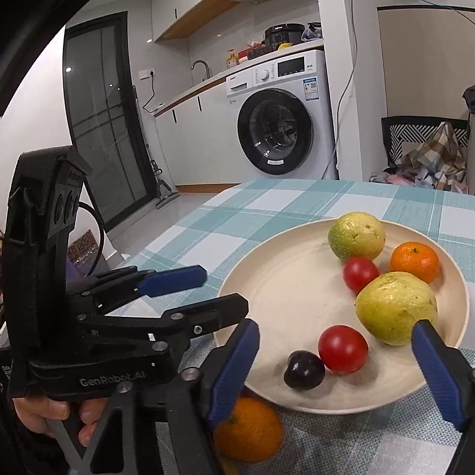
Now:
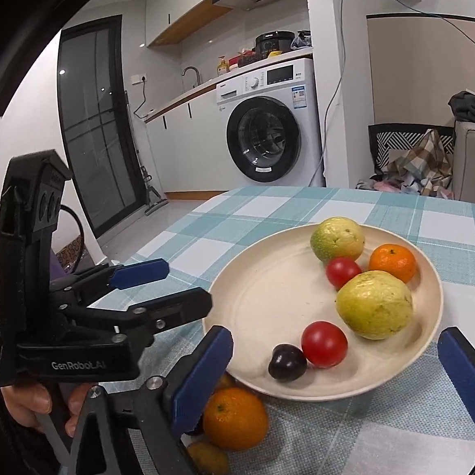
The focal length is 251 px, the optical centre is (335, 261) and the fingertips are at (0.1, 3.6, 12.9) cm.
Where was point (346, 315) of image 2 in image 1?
[367, 321]
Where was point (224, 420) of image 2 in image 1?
[236, 432]
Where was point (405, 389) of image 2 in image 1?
[428, 399]
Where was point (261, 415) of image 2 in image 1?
[276, 427]
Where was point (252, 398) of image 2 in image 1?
[266, 410]
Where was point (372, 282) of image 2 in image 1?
[394, 285]
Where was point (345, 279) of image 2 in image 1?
[364, 279]
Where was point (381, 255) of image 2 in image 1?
[403, 253]
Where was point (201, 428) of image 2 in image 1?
[213, 438]
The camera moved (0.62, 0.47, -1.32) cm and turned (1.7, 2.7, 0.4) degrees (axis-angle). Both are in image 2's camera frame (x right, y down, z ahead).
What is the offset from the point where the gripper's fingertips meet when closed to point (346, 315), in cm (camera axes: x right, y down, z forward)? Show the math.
Same point in image 1: (367, 321)
Lens distortion: small
Without the rotation = (367, 321) rotated by (-1.7, -2.7, -0.4) degrees = (356, 328)
Shift in y = 328 - 315 = 13 px
Pixels from centre = 328 - 261 = 67 px
Depth = (focal length * move down - pixels from centre * move ahead) / shift = (251 * 0.47 - 67 * (-1.32)) / 13 = (117.97 - (-88.44)) / 13 = 206.41 / 13 = 15.9 cm
Right of the camera = (x - centre x) * depth / focal length = (346 - 335) * 15.9 / 251 = 0.7 cm
Down from the camera = (y - centre y) * depth / focal length = (315 - 261) * 15.9 / 251 = 3.4 cm
Offset = (right, down, depth) - fingertips = (0.7, 3.4, 15.9) - (0.1, 3.6, 12.9) = (0.6, -0.2, 3.0) cm
Between the fingers? no
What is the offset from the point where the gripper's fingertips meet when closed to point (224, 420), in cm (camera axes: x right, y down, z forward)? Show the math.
Same point in image 1: (236, 432)
Lens distortion: too large to triangulate
Depth by eye ~ 10.5 cm
Right of the camera ~ -6.0 cm
Down from the camera ~ 8.6 cm
Offset = (right, down, depth) - fingertips = (-6.0, 8.6, 10.5) - (0.1, 3.6, 12.9) = (-6.1, 5.0, -2.4) cm
Between the fingers? no
